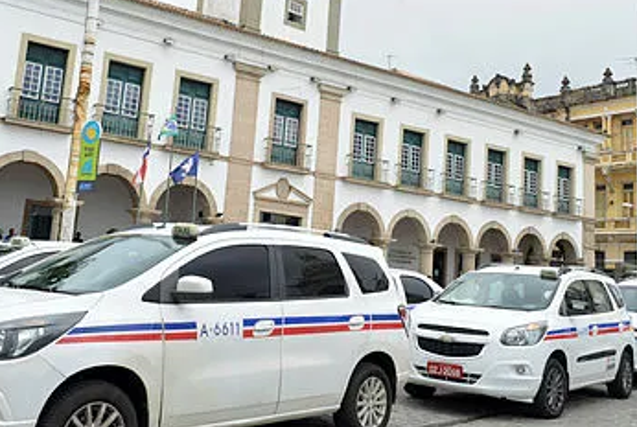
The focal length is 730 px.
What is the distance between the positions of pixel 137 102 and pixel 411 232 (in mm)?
13652

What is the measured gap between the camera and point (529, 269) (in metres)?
10.0

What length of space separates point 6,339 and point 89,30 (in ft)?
28.3

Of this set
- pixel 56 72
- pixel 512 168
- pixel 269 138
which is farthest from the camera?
pixel 512 168

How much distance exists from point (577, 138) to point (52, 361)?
34140 millimetres

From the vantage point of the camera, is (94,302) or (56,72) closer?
(94,302)

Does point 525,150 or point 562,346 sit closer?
point 562,346

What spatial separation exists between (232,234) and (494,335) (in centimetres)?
382

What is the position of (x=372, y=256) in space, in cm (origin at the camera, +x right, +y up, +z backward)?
(54, -42, -729)

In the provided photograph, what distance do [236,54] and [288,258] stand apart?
18433 mm

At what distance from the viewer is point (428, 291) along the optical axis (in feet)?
40.0

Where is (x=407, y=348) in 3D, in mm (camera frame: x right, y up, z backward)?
(869, -1311, -7277)

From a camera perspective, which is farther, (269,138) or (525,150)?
(525,150)

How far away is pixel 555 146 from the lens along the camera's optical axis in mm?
34304

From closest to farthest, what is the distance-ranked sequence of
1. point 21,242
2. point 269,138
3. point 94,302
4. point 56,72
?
point 94,302
point 21,242
point 56,72
point 269,138

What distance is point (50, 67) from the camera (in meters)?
20.4

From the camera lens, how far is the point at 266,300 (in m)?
5.94

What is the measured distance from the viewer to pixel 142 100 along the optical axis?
21.8 m

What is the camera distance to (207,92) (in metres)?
23.3

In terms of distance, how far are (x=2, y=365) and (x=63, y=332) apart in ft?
1.32

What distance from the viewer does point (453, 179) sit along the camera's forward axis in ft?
99.0

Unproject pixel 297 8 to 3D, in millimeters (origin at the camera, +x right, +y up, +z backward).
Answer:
(-876, 8491, -29471)

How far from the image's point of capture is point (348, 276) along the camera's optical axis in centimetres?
681
